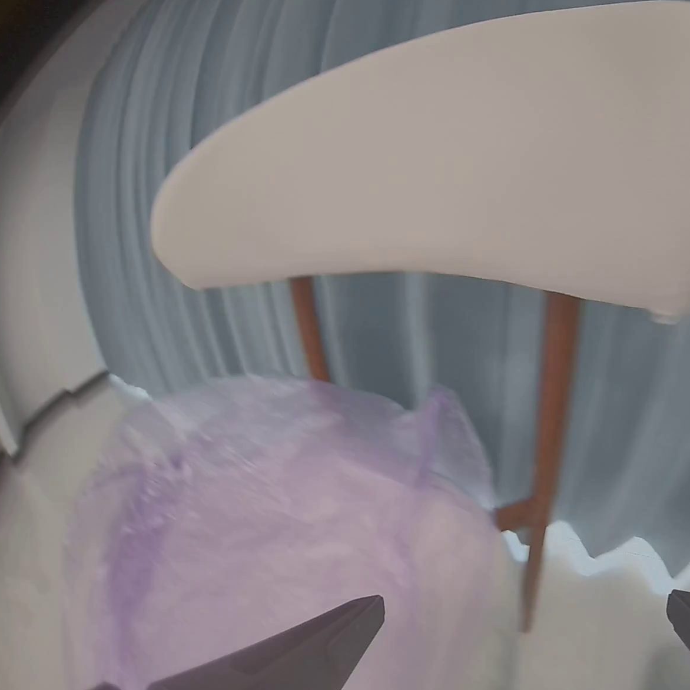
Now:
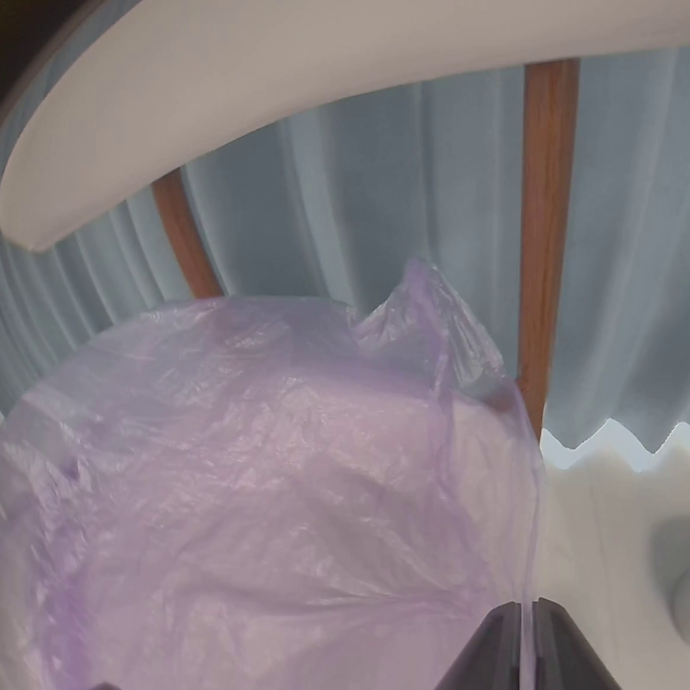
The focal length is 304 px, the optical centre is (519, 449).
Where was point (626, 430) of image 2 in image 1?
[652, 550]
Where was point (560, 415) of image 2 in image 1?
[586, 525]
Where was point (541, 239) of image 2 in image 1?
[547, 416]
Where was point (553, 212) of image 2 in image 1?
[557, 399]
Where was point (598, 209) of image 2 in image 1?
[638, 357]
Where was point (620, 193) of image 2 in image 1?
[657, 346]
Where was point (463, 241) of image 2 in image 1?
[523, 371]
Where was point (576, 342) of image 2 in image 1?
[608, 466]
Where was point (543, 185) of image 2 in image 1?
[552, 379]
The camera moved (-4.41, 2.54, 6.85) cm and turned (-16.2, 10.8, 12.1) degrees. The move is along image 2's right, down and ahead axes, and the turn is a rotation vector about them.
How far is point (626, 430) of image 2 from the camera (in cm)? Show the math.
Match in image 1: (652, 550)
Lens distortion: too large to triangulate
Estimated depth ~ 67.8 cm
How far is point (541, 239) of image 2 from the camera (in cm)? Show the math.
Match in image 1: (547, 416)
Lens distortion: too large to triangulate
Estimated depth ~ 14.3 cm
